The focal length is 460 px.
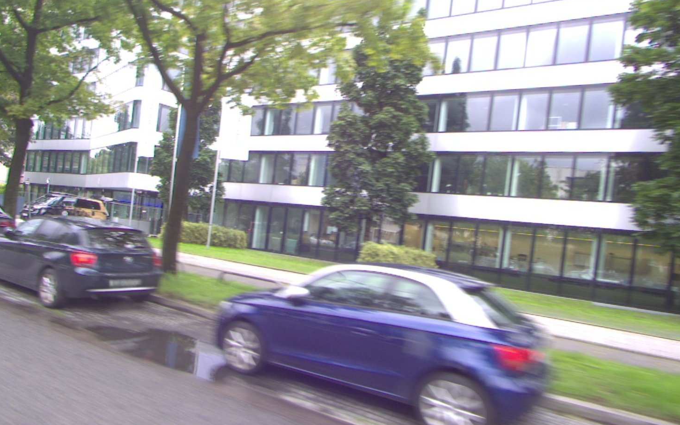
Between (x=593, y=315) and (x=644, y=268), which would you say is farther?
(x=644, y=268)

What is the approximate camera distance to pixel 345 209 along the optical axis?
72.3ft

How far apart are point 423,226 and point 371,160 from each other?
4.87 m

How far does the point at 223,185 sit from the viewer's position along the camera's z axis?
99.2 ft

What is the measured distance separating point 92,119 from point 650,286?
2352 cm

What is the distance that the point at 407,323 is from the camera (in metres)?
4.18

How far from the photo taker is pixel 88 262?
7058 millimetres

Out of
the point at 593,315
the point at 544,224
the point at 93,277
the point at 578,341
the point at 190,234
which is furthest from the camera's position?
the point at 190,234

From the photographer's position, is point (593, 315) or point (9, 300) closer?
point (9, 300)

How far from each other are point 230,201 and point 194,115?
23995 millimetres

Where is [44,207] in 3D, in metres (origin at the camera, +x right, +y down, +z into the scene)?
(-16.84, -0.27, 25.77)

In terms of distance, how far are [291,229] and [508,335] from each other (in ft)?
104

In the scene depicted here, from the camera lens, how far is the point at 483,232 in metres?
26.7

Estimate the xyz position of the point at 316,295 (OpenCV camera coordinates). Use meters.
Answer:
(-0.26, 0.88, 4.97)

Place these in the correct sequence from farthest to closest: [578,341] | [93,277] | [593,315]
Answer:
[593,315] → [578,341] → [93,277]

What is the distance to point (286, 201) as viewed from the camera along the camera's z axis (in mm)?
30835

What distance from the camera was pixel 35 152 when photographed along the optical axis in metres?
47.9

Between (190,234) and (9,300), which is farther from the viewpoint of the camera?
(190,234)

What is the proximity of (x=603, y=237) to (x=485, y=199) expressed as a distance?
567 cm

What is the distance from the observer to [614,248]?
21.2 m

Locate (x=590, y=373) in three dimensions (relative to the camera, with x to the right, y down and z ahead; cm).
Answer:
(339, 210, 618)

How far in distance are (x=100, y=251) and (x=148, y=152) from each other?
862 inches

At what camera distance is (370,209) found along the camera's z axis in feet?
71.7
